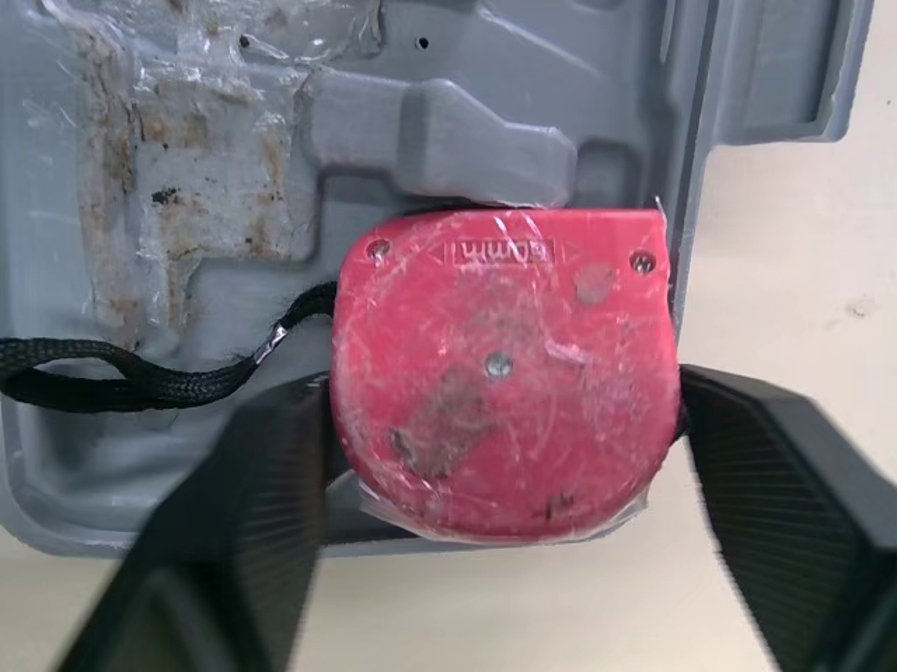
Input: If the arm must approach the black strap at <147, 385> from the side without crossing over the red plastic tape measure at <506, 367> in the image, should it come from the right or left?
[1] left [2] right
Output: 1
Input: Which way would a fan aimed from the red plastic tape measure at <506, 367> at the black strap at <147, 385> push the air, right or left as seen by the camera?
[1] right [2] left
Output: 2
